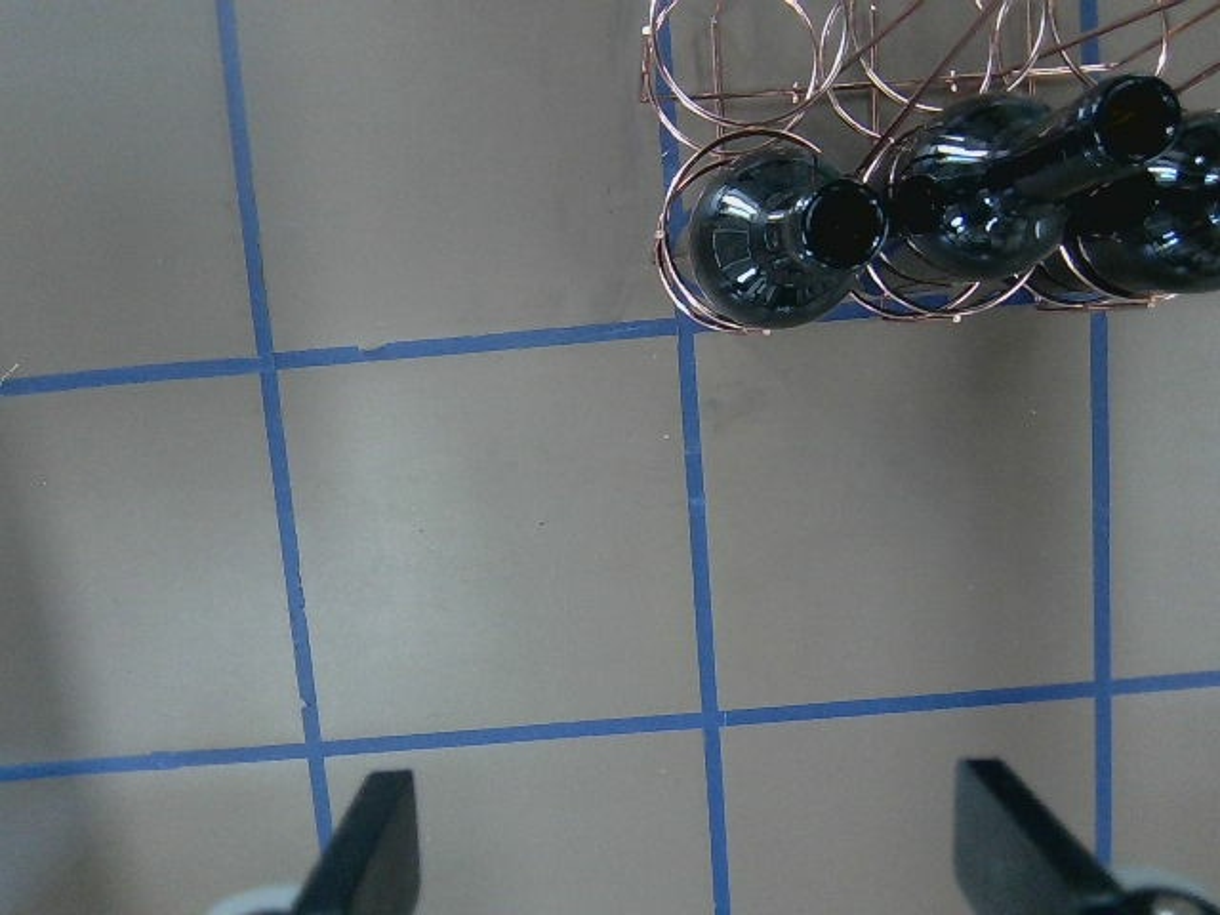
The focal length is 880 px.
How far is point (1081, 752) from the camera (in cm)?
53.6
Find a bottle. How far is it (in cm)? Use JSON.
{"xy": [782, 237], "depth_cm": 28.0}
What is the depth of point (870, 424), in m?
0.513
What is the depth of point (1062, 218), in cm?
32.3
